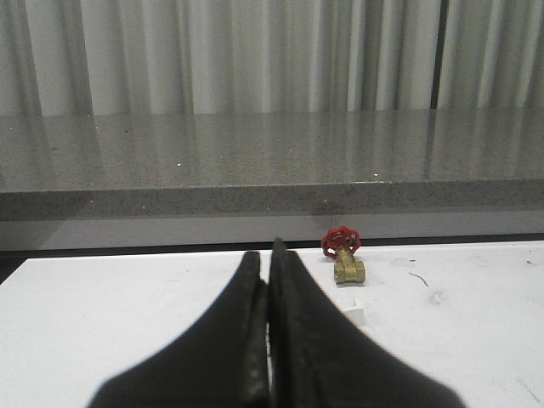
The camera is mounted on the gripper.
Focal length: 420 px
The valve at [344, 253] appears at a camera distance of 519 mm.
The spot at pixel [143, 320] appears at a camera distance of 442 mm.
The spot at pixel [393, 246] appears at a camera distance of 596 mm.
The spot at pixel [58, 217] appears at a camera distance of 567 mm.
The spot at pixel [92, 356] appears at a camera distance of 390 mm.
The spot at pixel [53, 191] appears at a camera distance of 553 mm.
